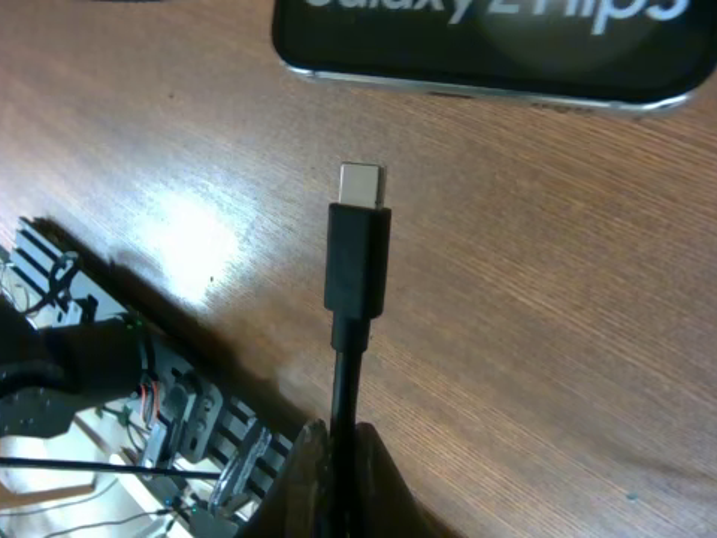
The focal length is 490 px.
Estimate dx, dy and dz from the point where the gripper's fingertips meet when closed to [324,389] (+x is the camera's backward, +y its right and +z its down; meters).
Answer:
(-0.235, -0.020, 0.047)

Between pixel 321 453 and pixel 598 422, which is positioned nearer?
pixel 321 453

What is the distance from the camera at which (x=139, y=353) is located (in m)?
0.360

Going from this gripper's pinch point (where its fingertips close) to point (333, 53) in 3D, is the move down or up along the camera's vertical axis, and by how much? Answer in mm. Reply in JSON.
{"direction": "up", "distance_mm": 72}

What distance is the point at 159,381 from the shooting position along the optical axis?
1.191 ft

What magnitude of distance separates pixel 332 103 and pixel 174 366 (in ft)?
0.724

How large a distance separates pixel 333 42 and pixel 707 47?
5.4 cm

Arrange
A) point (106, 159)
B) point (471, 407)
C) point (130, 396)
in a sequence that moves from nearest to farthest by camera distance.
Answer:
point (471, 407) → point (130, 396) → point (106, 159)

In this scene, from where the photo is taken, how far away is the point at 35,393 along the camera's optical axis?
0.913 feet

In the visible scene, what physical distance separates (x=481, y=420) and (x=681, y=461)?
0.097m

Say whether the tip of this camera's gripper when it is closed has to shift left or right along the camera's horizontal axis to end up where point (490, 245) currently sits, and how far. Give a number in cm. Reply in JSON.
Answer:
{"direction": "right", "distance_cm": 7.6}

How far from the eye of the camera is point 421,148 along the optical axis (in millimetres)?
288

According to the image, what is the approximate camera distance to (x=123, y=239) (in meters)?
0.421

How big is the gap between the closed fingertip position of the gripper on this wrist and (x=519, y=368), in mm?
198

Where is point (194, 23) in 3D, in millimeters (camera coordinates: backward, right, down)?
(-369, -127, -190)

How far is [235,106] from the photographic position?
35.3cm

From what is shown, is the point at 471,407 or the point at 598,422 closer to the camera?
the point at 598,422

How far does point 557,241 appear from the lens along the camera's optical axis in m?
0.256

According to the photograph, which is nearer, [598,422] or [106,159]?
[598,422]

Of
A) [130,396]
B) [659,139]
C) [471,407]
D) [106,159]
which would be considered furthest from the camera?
[106,159]

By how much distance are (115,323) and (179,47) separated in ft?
0.727

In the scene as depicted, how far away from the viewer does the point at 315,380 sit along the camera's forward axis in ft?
1.091

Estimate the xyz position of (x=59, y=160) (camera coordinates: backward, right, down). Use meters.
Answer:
(-0.461, -0.291, -0.105)

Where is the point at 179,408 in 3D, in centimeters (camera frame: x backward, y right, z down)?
(-34.3, -12.8, 10.0)

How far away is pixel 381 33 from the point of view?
80 millimetres

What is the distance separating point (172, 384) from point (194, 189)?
0.492ft

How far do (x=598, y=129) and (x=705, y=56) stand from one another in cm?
20.0
